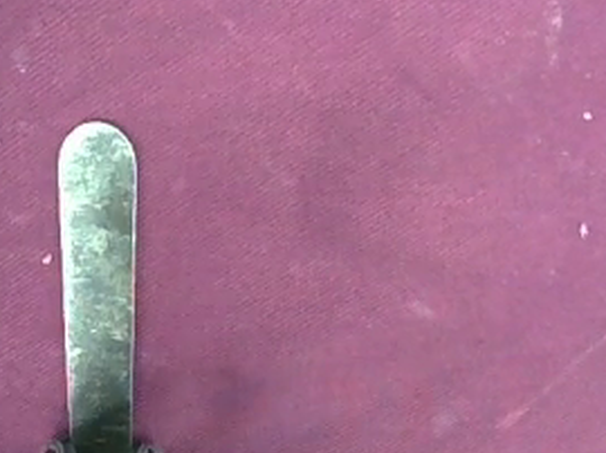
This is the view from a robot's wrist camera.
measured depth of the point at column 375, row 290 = 14 cm
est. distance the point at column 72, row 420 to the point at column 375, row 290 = 5 cm
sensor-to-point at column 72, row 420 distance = 14 cm
